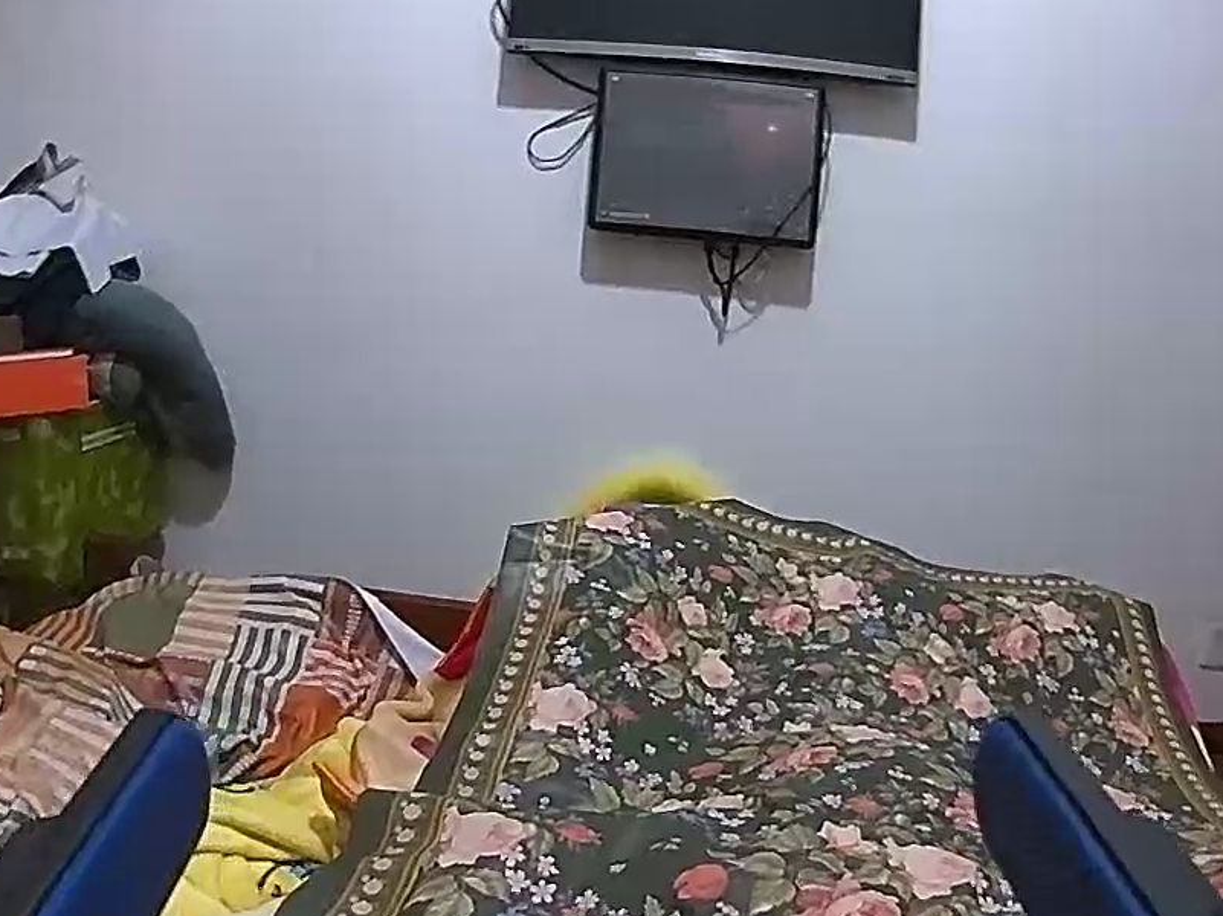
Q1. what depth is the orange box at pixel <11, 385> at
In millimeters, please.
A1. 1366 mm, roughly.

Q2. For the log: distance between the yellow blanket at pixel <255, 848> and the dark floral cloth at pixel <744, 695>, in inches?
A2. They're about 18.3 in apart.

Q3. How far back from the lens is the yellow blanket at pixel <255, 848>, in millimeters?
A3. That's 541 mm.

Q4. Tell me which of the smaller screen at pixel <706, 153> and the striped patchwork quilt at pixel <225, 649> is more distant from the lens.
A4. The smaller screen is more distant.

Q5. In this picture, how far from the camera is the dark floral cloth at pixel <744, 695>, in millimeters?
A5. Around 837 mm.

